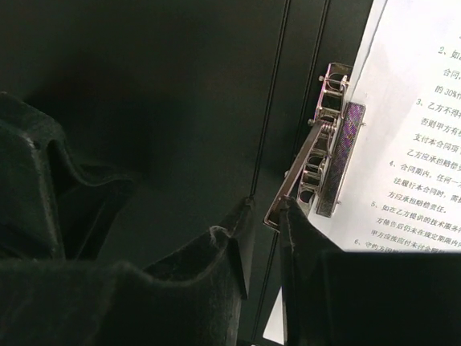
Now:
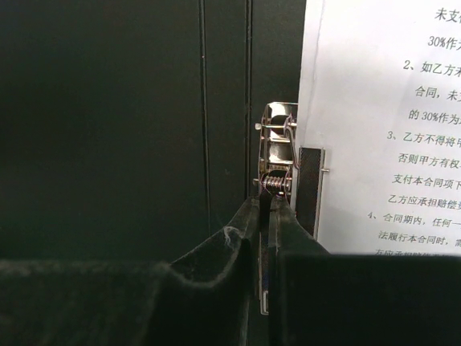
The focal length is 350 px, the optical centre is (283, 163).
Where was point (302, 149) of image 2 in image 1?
moved
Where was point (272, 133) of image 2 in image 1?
moved
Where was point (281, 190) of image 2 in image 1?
moved
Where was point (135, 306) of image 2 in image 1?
on the gripper
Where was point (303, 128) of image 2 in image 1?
moved
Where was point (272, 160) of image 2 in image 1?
moved
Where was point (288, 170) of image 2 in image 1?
moved
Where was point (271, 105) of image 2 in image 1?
moved
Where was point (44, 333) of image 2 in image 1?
on the gripper
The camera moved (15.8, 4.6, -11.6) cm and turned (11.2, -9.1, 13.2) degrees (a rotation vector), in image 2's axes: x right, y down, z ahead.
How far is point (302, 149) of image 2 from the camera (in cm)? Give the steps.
Match in image 1: it moved, so can't triangulate
Depth ≈ 14.9 cm
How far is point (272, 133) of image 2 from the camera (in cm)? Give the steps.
Match in image 1: it moved, so can't triangulate
Depth ≈ 14.2 cm
